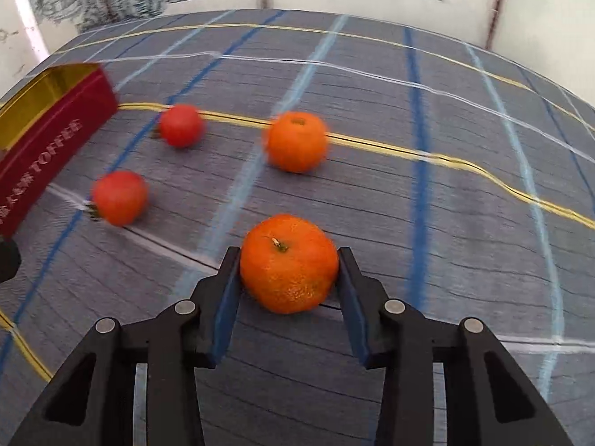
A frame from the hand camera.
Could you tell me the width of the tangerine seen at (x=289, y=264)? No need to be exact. The tangerine seen at (x=289, y=264) is approximately 4 cm in width.
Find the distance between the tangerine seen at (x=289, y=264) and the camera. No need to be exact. The z-distance from the camera to the tangerine seen at (x=289, y=264) is 9 cm.
